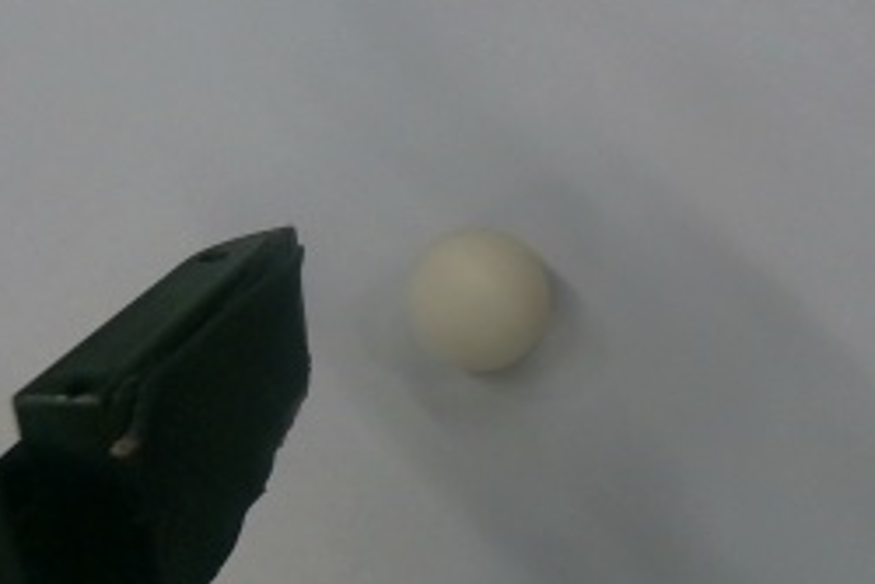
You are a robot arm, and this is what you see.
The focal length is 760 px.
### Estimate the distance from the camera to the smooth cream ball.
approx. 20 cm

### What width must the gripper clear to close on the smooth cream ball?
approx. 4 cm

